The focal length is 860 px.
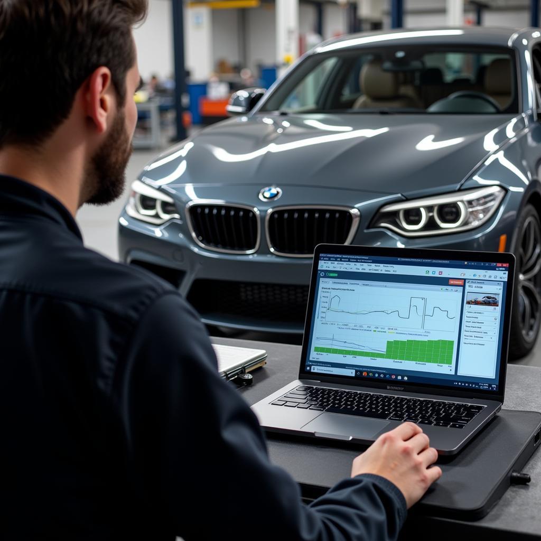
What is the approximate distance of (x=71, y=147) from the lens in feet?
3.02

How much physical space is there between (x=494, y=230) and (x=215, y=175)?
1.10 meters

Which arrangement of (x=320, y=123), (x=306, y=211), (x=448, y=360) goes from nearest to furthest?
(x=448, y=360) < (x=306, y=211) < (x=320, y=123)

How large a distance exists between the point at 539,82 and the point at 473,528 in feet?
12.1

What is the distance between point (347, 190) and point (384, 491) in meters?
2.23

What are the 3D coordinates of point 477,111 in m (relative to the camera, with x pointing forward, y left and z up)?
(4.03, -0.97, 0.74)

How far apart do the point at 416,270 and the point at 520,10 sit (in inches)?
1361

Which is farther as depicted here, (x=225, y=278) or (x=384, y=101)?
(x=384, y=101)

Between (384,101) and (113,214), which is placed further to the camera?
(113,214)

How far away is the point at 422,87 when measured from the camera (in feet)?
16.2

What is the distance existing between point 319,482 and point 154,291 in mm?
444

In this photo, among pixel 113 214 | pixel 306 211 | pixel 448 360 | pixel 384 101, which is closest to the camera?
pixel 448 360

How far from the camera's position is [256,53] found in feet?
110

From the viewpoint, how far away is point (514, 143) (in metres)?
3.49

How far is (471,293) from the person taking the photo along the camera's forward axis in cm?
148

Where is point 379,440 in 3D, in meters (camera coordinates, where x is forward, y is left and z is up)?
(1.14, -0.14, -0.22)

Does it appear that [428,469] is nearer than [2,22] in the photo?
No

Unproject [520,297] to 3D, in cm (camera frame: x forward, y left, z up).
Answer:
(344, -100, -11)

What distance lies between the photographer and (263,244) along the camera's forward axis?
327 centimetres

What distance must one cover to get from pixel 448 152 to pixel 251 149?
82 centimetres

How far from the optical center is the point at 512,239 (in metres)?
3.22

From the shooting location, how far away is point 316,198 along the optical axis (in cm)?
318

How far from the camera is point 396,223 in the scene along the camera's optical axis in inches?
124
